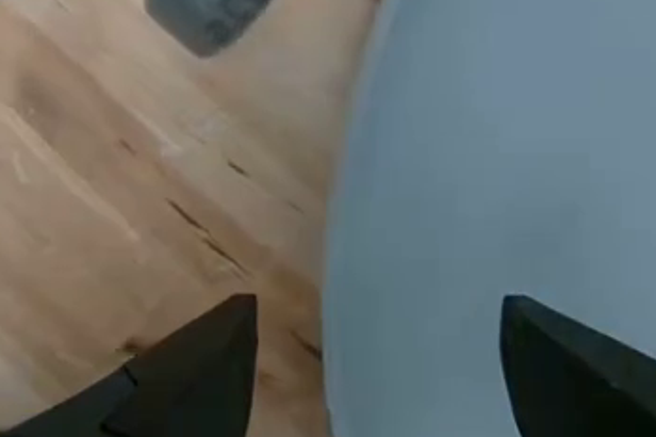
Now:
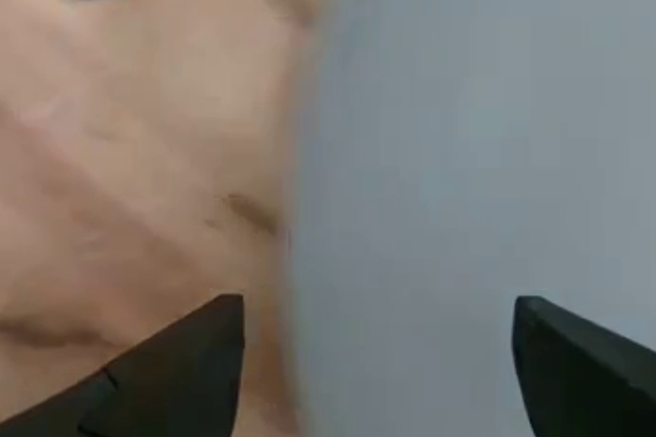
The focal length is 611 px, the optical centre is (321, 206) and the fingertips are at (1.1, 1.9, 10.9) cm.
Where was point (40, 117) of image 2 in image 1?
[182, 151]
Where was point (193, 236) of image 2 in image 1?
[314, 267]
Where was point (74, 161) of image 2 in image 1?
[212, 195]
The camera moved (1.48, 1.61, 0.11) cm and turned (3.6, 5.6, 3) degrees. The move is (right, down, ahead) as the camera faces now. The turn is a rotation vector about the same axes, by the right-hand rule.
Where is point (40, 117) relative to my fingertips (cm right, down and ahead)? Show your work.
In image 1: (182, 151)
Lens distortion: small
Corrected for the turn = (182, 151) rotated by (-3.6, -5.6, -3) degrees = (116, 198)
Disparity in y = 198 − 117 = 81 px
Pixels from centre = 198 − 206 = -8 px
Depth = (focal length × move down − pixels from centre × move ahead) ÷ disparity = (611 × 1.61 − (-8) × 0.11) ÷ 81 = (983.71 − (-0.88)) ÷ 81 = 984.59 ÷ 81 = 12.2 cm
Right of the camera = (x − centre x) × depth ÷ focal length = (40 − 321) × 12.2 ÷ 611 = -5.6 cm
Down from the camera = (y − centre y) × depth ÷ focal length = (117 − 206) × 12.2 ÷ 611 = -1.8 cm
Offset = (right, down, depth) − fingertips = (-5.6, -1.8, 12.2) − (1.1, 1.9, 10.9) = (-6.7, -3.7, 1.3) cm
Between the fingers? no
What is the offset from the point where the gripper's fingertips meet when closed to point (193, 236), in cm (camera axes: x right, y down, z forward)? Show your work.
In image 1: (314, 267)
Lens distortion: small
Corrected for the turn = (314, 267) rotated by (-3.6, -5.6, -3) degrees = (258, 308)
Disparity in y = 308 − 236 = 72 px
Pixels from centre = 308 − 206 = 102 px
Depth = (focal length × move down − pixels from centre × move ahead) ÷ disparity = (611 × 1.61 − 102 × 0.11) ÷ 72 = (983.71 − 11.22) ÷ 72 = 972.49 ÷ 72 = 13.5 cm
Right of the camera = (x − centre x) × depth ÷ focal length = (193 − 321) × 13.5 ÷ 611 = -2.8 cm
Down from the camera = (y − centre y) × depth ÷ focal length = (236 − 206) × 13.5 ÷ 611 = 0.7 cm
Offset = (right, down, depth) − fingertips = (-2.8, 0.7, 13.5) − (1.1, 1.9, 10.9) = (-3.9, -1.2, 2.6) cm
Between the fingers? no
